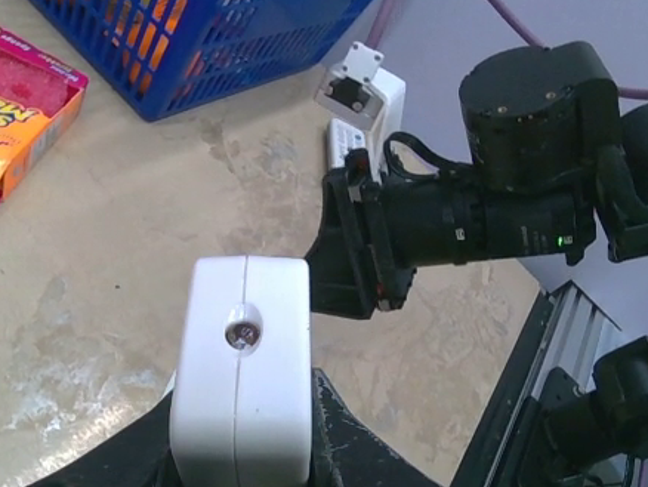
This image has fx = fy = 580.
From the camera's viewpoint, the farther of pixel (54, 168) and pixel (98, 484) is pixel (54, 168).
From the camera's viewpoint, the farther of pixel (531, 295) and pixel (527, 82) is pixel (531, 295).
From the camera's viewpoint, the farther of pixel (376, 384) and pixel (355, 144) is pixel (355, 144).
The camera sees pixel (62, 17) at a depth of 55 cm.
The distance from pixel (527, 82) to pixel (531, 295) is 53 cm.
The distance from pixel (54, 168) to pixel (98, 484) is 45 cm.
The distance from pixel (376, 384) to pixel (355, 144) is 31 cm.
